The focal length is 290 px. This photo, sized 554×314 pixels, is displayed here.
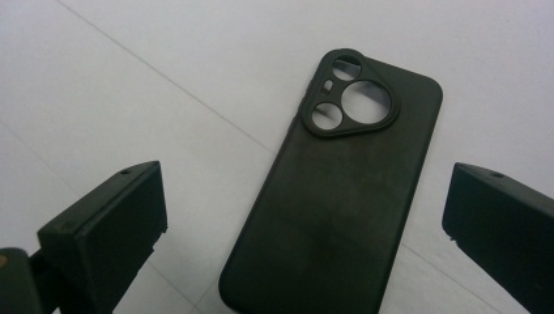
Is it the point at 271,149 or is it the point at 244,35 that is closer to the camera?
the point at 271,149

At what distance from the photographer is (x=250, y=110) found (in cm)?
18.4

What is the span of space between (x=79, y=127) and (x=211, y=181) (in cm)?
9.9

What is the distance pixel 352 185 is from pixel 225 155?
77 mm

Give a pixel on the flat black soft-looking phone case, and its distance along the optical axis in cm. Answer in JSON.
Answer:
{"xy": [340, 190], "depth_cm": 15.5}

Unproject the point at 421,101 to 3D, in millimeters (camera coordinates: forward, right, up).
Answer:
(169, 87, 33)

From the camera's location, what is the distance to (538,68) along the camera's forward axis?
0.596 ft

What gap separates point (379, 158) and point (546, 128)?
0.348 feet

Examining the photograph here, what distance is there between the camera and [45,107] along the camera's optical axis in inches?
7.63

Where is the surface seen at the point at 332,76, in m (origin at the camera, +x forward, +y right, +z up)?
(0.175, 0.034, 0.049)

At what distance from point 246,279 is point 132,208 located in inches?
3.45

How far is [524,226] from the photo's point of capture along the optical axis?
6.7 centimetres

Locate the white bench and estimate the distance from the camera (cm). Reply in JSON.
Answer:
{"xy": [132, 79], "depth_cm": 19.7}

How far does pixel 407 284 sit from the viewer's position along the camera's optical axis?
14.7cm

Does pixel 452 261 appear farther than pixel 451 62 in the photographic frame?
No

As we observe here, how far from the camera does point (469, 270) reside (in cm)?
14.7

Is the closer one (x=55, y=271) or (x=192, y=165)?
(x=55, y=271)

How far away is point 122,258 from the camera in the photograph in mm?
69

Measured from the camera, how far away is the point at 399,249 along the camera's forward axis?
0.500 feet
